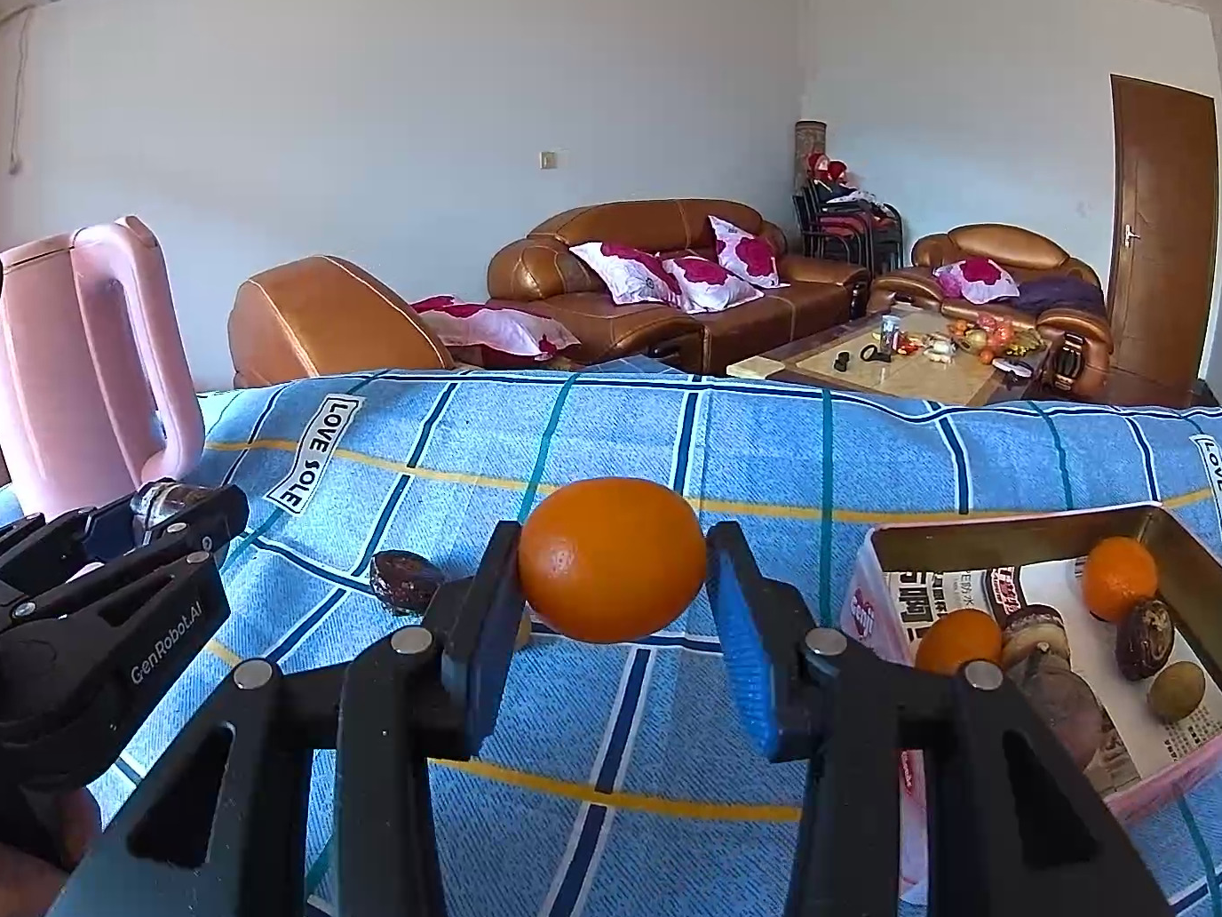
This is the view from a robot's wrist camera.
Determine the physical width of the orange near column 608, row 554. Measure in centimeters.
The width of the orange near column 608, row 554 is 3.6 cm.
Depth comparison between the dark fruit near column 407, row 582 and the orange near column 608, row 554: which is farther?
Between the dark fruit near column 407, row 582 and the orange near column 608, row 554, the more distant from the lens is the dark fruit.
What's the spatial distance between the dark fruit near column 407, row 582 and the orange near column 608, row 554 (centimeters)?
The distance separating the dark fruit near column 407, row 582 and the orange near column 608, row 554 is roughly 16.0 cm.
